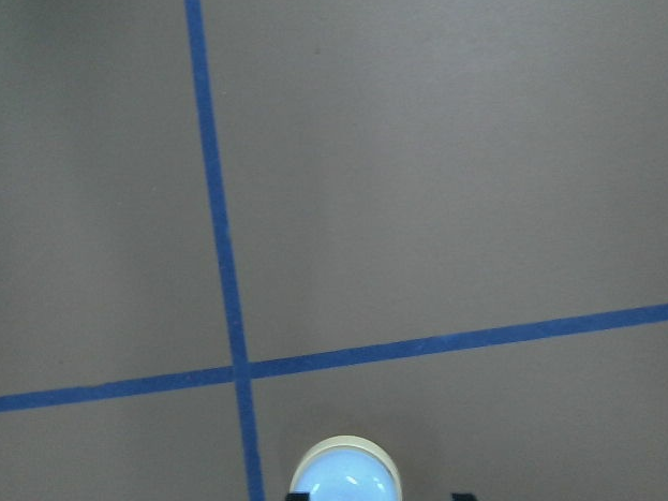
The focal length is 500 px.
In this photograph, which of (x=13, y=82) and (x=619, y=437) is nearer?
(x=619, y=437)

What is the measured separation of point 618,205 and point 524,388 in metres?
0.120

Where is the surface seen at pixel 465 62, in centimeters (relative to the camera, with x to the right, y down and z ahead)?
(7.9, -11.3, 29.8)

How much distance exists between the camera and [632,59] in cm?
29.1

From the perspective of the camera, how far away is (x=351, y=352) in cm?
29.7

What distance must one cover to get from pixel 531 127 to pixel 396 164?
0.082 m

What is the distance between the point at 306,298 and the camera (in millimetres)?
300

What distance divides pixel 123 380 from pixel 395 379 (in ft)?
0.546

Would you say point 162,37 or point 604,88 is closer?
point 604,88

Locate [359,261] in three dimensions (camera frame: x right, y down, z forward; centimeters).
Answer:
(1.5, 0.6, 29.8)

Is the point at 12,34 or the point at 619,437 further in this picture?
the point at 12,34

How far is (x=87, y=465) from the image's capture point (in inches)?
12.08

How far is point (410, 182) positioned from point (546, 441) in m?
0.170

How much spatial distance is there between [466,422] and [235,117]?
0.230 m

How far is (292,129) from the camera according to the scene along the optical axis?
0.305 metres

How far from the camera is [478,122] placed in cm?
29.6

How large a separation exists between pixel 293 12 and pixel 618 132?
20.8 centimetres

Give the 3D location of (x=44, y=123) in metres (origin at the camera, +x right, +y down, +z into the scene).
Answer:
(-0.185, -0.081, 0.317)

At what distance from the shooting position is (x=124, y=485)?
11.99 inches

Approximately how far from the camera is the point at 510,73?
0.296m

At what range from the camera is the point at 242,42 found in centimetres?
30.9
